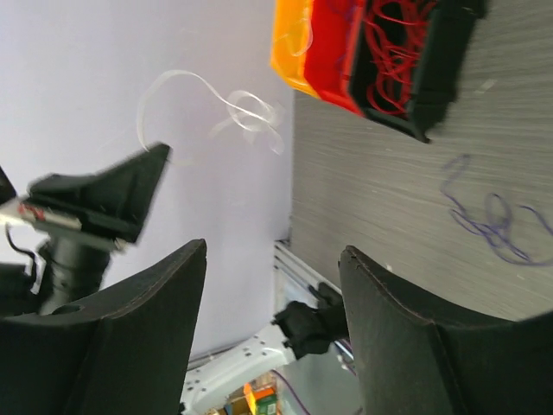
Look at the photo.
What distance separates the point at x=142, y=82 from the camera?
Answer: 65.1 cm.
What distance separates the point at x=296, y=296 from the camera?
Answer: 83.6 cm.
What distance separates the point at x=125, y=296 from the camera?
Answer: 8.3 cm.
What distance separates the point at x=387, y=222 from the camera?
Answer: 53.5 cm.
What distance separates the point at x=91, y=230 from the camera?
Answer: 30.9 cm.
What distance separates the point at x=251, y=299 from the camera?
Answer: 92.0 cm.
